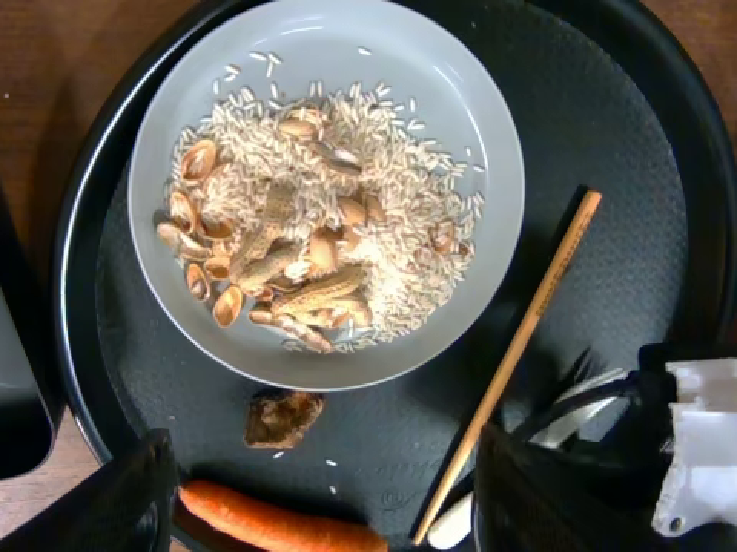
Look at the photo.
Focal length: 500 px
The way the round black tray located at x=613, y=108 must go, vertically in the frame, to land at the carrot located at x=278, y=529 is down.
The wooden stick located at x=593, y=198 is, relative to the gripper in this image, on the right.
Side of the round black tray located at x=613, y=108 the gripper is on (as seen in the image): left
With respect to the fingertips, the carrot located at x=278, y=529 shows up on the left side of the frame.
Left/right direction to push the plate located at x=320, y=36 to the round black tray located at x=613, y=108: right.
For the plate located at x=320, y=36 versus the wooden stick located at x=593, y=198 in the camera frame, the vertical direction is up.
